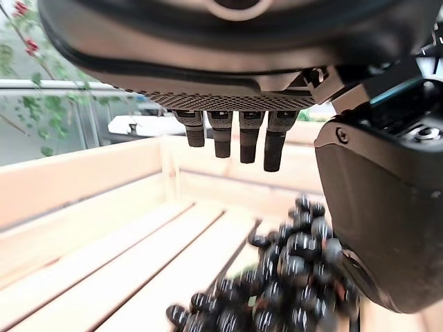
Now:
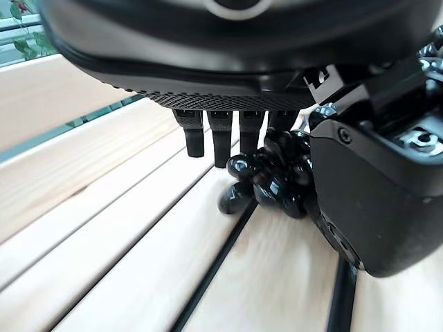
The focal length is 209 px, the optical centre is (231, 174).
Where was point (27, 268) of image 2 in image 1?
out of view
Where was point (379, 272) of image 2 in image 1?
on the gripper
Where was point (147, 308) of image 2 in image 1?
out of view
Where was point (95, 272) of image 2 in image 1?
out of view
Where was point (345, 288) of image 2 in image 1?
out of view
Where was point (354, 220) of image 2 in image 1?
on the gripper
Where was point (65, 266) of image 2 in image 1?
out of view
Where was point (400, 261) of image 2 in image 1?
on the gripper
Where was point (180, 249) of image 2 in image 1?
out of view
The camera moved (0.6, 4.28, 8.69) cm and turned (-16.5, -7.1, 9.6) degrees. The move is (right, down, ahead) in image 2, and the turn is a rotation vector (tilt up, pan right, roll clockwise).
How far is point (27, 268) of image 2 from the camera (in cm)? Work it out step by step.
Same point in image 1: out of view, so can't triangulate
Estimated depth ≈ 16.1 cm
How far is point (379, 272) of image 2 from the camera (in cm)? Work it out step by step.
Same point in image 1: it moves with the camera, so can't triangulate
Estimated depth ≈ 7.4 cm
